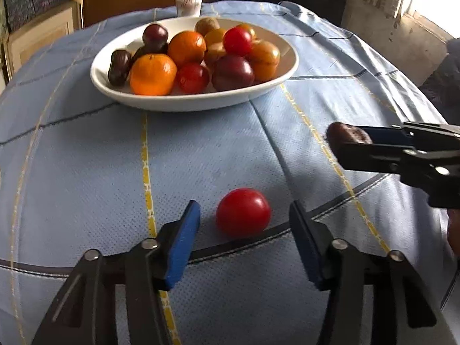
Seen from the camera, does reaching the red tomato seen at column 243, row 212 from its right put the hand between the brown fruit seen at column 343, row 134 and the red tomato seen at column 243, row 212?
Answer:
yes
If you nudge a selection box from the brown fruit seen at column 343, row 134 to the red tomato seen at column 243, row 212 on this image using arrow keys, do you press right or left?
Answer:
left
